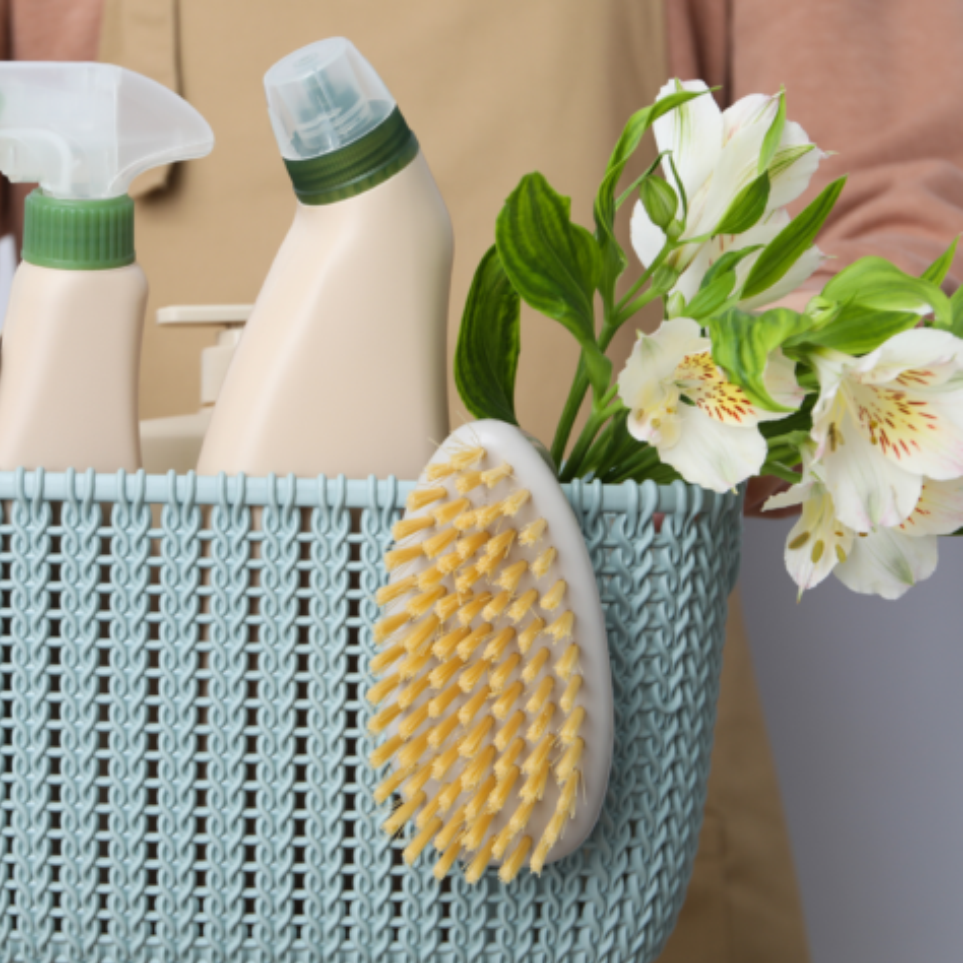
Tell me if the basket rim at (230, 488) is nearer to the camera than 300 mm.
no
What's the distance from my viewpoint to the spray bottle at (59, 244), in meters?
0.50
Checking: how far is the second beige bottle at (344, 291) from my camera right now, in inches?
20
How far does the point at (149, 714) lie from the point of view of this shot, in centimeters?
50
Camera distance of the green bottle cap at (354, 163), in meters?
0.49
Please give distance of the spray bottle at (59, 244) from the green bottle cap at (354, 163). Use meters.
0.10
